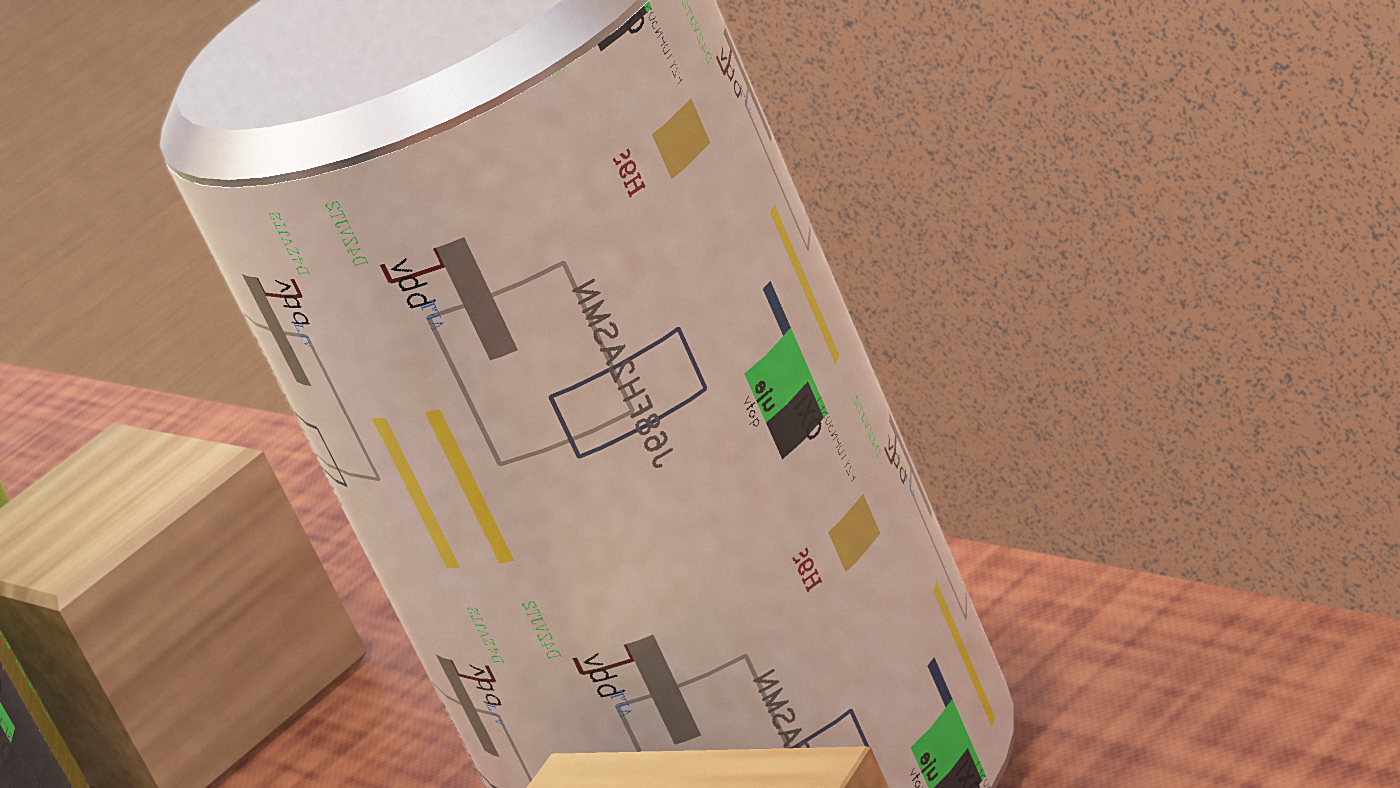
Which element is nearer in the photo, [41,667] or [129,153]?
[41,667]

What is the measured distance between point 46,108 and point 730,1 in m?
2.517

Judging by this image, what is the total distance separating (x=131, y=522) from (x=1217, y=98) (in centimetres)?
43.8

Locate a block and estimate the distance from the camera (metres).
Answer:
(167,607), 0.523 metres

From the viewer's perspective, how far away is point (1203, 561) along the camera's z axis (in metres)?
1.013

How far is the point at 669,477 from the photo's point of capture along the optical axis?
0.407 m

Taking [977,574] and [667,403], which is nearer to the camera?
[667,403]

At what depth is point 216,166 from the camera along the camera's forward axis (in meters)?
0.399

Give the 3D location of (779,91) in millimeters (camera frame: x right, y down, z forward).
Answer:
(23, -87, 1024)

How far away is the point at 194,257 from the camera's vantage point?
293.8cm

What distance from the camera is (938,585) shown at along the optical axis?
0.439 meters

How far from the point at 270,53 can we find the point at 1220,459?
0.599 meters

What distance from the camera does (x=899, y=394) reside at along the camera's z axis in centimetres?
107.2

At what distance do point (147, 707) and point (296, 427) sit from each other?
11.9 cm

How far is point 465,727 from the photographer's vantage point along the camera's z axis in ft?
1.438

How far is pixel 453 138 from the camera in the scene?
1.267ft

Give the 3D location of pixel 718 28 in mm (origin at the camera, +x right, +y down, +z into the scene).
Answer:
(2, -42, 412)
